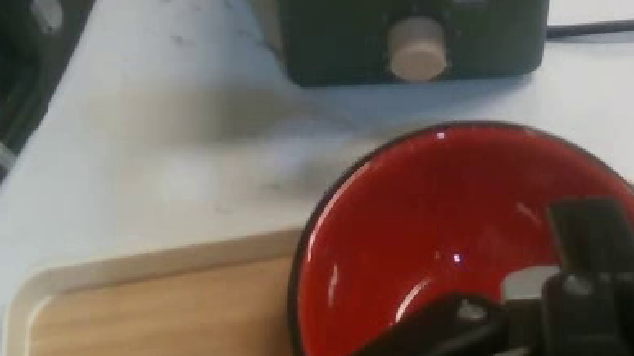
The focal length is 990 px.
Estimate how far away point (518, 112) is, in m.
0.513
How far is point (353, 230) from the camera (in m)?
0.420
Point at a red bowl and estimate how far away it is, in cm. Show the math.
Position in the image: (438, 228)
Opposite edges: (291, 279), (614, 170)
Size in the image = sqrt((614 - 291)^2 + (279 - 170)^2) = 341 px
Real size: about 14.5 cm
Distance from the camera = focal length * real size / size in the image = 990 * 14.5 / 341 = 42.1 cm
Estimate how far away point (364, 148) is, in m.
0.500
